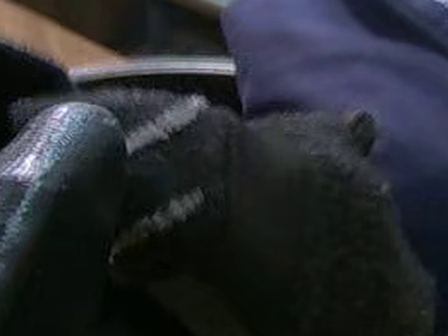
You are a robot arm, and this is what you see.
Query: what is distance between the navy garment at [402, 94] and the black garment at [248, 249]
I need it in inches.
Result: About 3.9 inches
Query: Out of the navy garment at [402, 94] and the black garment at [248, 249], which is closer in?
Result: The black garment
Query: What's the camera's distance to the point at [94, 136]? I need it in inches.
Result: About 3.7 inches
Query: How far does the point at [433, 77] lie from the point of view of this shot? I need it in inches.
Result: About 8.1 inches
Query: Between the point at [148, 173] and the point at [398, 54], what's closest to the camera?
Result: The point at [148, 173]
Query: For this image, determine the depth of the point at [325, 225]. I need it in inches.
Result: About 4.9 inches
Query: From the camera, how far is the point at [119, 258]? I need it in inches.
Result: About 4.6 inches
